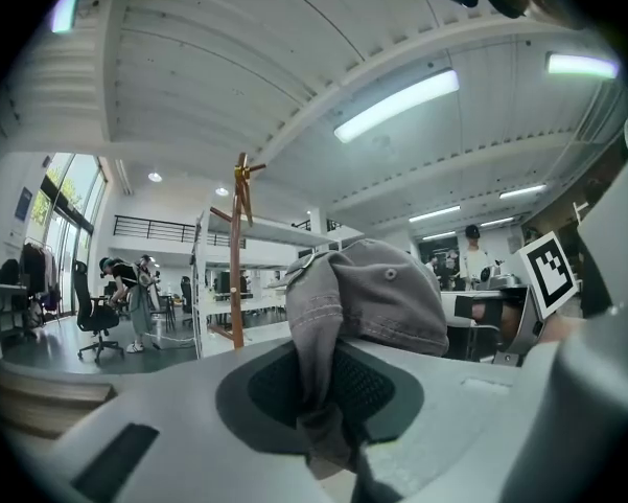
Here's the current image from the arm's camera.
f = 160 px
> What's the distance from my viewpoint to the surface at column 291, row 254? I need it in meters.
5.50
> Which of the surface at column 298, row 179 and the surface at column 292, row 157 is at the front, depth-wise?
surface at column 292, row 157
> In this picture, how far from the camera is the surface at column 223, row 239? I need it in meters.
6.24
